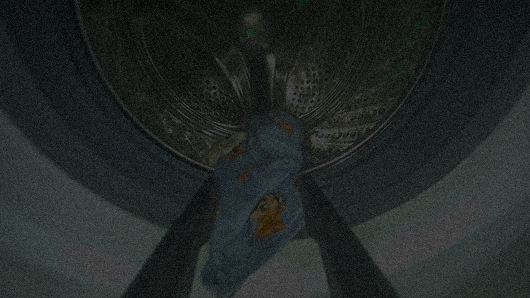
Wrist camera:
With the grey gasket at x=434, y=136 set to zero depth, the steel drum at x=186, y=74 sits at 26.9 cm.
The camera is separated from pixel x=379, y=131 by 21.1 cm.
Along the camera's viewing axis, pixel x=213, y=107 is 45.9 cm out.
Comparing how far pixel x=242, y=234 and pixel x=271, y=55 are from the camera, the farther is pixel x=271, y=55.
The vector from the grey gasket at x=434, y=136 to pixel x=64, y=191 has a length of 27.5 cm.
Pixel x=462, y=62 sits 14.0 cm from the camera.
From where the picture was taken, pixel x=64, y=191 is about 13.2 cm away.
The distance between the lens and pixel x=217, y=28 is 38.9 cm.
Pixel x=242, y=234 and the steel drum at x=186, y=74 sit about 37.7 cm from each other.
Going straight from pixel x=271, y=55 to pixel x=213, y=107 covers 17.0 cm.
